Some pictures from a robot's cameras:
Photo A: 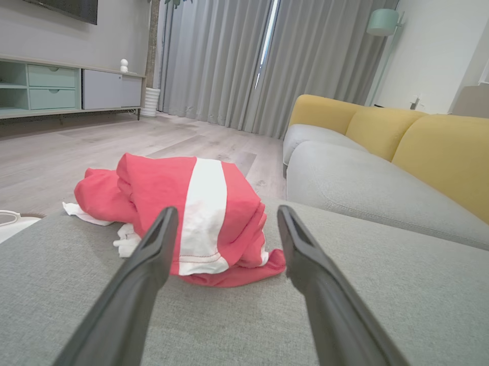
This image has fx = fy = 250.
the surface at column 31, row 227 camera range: 11.1 inches
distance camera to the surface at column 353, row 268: 12.4 inches
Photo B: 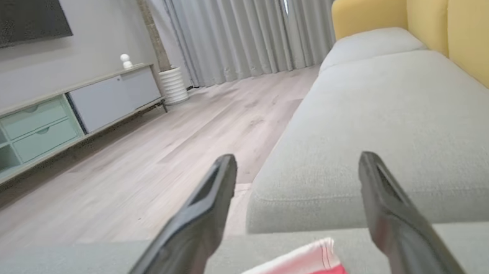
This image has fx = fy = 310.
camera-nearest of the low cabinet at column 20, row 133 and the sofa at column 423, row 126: The sofa
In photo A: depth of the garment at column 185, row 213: 8.4 inches
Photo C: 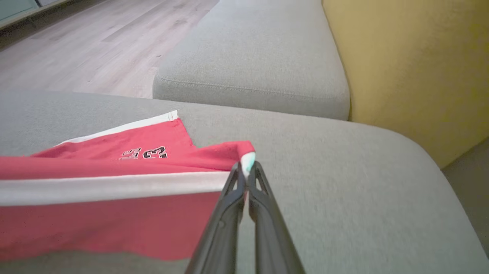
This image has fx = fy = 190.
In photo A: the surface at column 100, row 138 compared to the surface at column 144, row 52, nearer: The surface at column 100, row 138
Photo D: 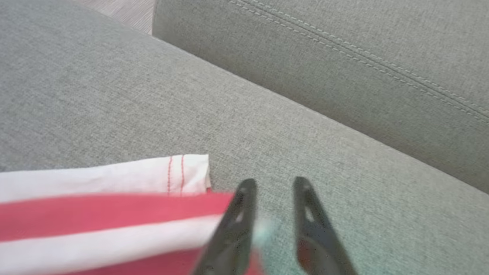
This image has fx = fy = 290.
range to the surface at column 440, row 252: 5.3 inches
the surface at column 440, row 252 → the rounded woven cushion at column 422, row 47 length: 7.7 inches
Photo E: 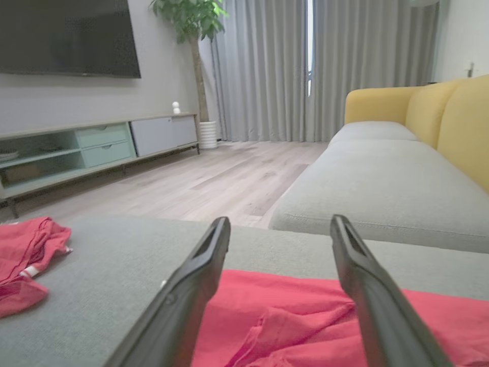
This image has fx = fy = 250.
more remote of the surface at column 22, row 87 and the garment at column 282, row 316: The surface at column 22, row 87
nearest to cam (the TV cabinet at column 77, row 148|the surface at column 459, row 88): The surface at column 459, row 88
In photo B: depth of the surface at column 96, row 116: 95.8 inches
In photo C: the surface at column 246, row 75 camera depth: 19.5 inches
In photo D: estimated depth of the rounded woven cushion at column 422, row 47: 10.1 inches
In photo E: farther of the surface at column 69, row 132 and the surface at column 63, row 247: The surface at column 69, row 132
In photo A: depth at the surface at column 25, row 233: 10.6 inches
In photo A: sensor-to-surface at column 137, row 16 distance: 111.9 inches
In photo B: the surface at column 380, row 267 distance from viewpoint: 11.2 inches
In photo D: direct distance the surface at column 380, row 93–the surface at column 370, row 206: 6.4 inches
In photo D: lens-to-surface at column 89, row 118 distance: 5.9 inches
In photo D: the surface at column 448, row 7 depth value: 10.5 inches
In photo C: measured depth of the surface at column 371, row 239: 8.7 inches
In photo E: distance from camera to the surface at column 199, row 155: 125.7 inches
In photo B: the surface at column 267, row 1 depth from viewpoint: 134.6 inches
